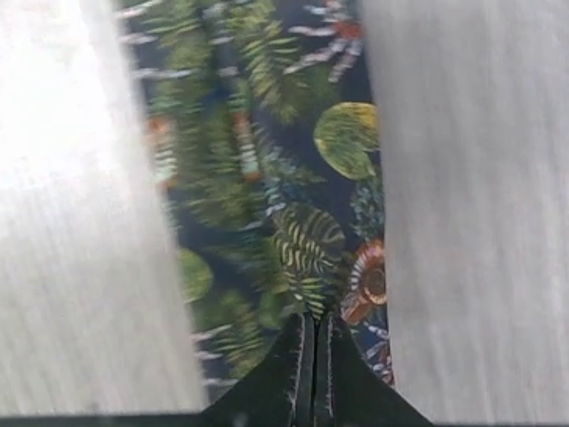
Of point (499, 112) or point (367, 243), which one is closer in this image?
point (367, 243)

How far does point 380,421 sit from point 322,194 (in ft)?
0.259

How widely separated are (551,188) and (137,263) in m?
0.134

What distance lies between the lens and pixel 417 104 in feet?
0.614

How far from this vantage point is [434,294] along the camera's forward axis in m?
0.197

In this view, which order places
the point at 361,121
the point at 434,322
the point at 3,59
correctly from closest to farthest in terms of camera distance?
the point at 361,121 → the point at 3,59 → the point at 434,322

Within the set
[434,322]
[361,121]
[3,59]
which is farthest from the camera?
[434,322]

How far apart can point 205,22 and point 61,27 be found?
0.039 metres

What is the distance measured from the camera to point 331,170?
0.506 ft

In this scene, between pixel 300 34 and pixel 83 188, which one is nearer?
pixel 300 34

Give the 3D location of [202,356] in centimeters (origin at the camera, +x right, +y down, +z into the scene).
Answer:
(-2.5, 4.4, 18.6)

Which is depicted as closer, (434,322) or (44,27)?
(44,27)

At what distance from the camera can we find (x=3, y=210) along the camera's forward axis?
17.8 centimetres

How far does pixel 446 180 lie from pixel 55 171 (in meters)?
0.117

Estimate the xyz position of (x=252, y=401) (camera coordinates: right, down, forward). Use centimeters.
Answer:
(-0.5, 2.9, 9.2)

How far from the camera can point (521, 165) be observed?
0.194m

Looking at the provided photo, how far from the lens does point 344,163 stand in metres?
0.154

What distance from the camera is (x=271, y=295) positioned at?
176 millimetres

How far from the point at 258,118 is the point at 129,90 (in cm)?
4.0

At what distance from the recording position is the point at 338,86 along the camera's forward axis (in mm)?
153

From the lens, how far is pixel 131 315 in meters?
0.186

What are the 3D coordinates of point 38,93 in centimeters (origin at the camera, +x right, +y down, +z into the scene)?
(-6.7, -3.3, 17.4)

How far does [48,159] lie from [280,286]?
0.074 meters
